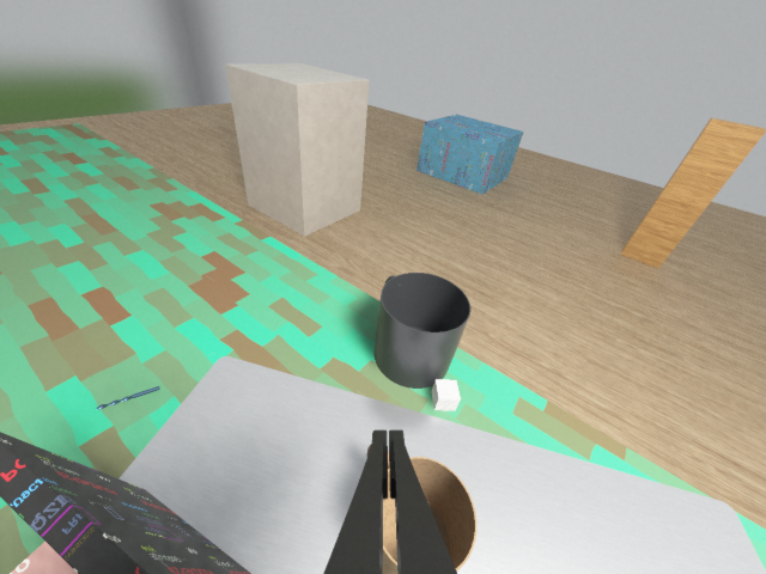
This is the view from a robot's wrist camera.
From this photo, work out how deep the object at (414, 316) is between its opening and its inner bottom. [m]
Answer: 0.092 m
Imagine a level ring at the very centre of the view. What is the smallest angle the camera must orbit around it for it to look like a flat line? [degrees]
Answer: 39 degrees
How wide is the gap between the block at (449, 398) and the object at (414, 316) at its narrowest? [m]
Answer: 0.006 m
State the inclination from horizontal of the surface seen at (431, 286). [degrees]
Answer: 90 degrees
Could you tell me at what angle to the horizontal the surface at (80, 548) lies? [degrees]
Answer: 10 degrees
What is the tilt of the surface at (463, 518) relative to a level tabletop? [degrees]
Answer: 89 degrees
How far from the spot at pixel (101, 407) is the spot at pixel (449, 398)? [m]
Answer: 0.353 m
